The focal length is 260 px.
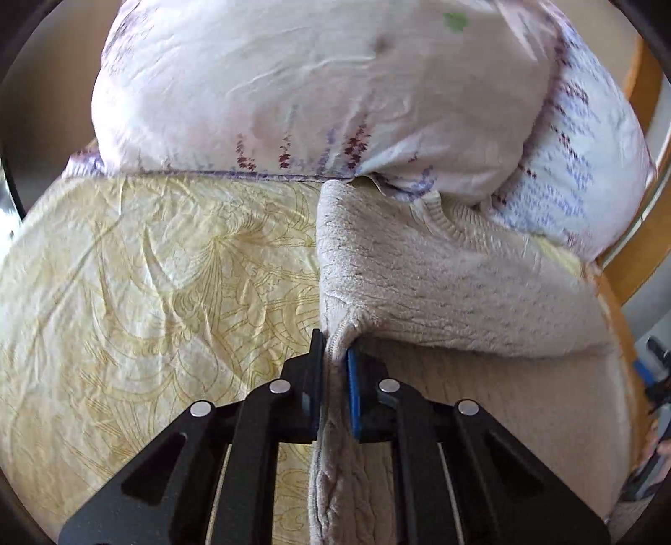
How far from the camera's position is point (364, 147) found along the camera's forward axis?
21.6 centimetres

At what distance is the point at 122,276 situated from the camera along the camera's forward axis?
0.138 metres

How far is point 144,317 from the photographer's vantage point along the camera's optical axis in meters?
0.126

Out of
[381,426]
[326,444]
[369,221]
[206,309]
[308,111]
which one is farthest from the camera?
[369,221]

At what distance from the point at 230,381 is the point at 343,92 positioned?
0.706 ft

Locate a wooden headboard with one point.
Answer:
(646,234)

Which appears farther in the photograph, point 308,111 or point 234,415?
point 308,111

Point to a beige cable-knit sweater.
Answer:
(453, 293)

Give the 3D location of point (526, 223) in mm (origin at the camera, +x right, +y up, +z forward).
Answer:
(314, 83, 328)

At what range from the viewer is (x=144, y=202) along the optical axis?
187 millimetres

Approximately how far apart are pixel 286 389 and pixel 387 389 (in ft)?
0.106

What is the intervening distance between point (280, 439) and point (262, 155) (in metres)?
0.221

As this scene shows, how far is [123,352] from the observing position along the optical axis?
0.109 m

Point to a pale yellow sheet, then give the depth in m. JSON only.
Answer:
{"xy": [146, 293], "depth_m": 0.136}

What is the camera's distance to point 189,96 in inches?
5.66

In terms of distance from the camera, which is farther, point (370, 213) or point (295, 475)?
point (370, 213)

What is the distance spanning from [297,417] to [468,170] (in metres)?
0.287

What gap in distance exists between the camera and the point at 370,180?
0.930 feet

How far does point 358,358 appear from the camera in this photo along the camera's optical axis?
0.094 m

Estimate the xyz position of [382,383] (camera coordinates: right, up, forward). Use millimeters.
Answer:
(16, -36, 78)
